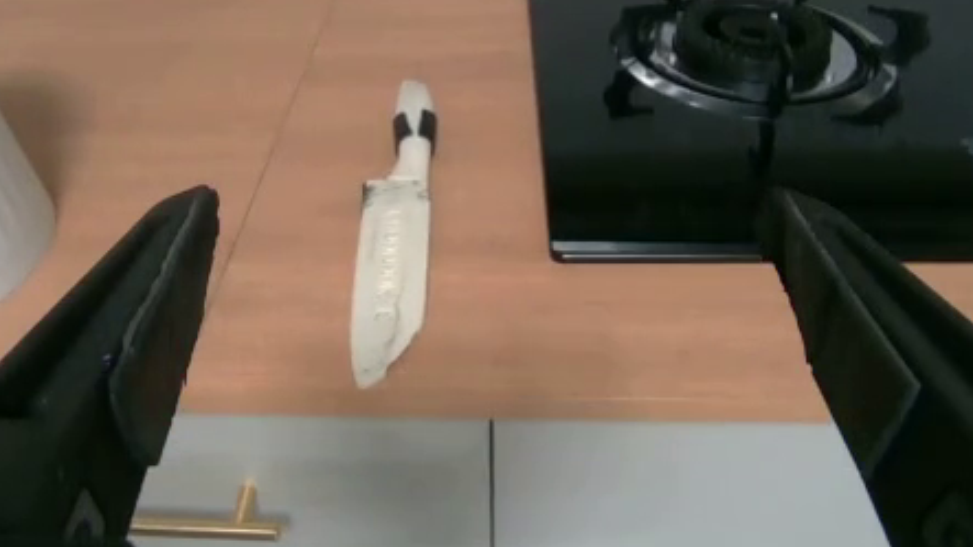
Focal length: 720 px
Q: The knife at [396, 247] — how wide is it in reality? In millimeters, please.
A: 43 mm
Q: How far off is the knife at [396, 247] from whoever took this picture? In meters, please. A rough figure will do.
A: 0.41 m
